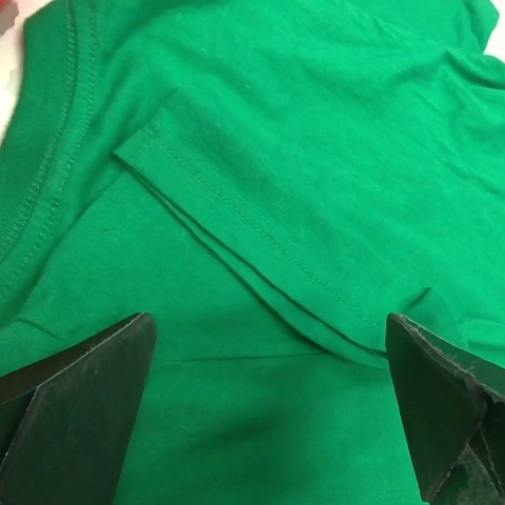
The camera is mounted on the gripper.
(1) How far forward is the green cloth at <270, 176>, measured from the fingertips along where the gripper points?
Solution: 3 inches
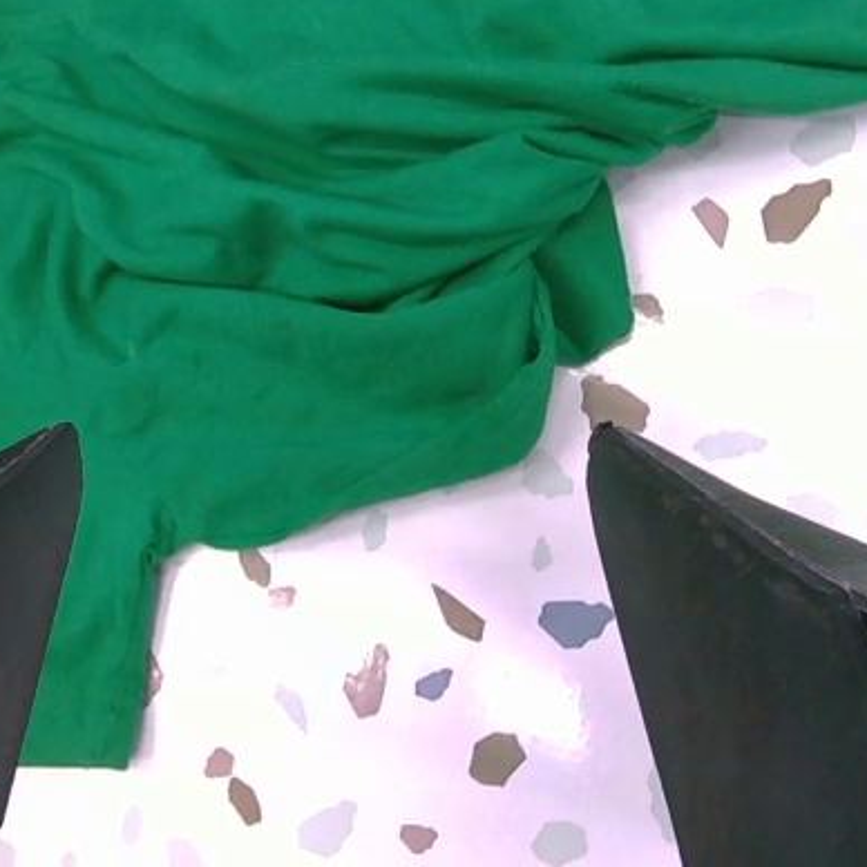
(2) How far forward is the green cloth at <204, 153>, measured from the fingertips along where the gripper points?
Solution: 5 inches
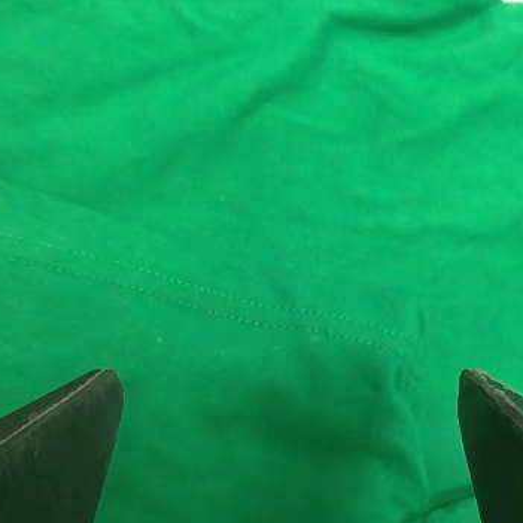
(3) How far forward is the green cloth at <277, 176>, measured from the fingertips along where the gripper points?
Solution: 3 inches
